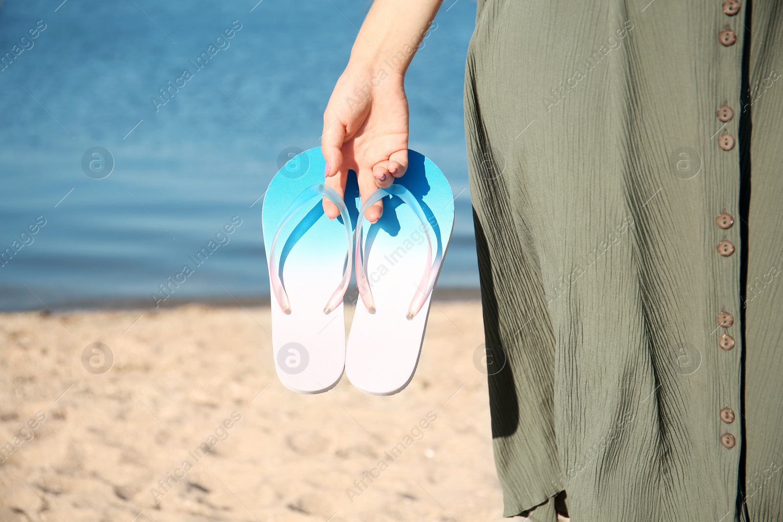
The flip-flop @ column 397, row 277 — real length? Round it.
about 26 centimetres
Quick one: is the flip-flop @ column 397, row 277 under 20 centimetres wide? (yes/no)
yes
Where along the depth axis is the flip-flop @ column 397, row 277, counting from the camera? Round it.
about 92 centimetres
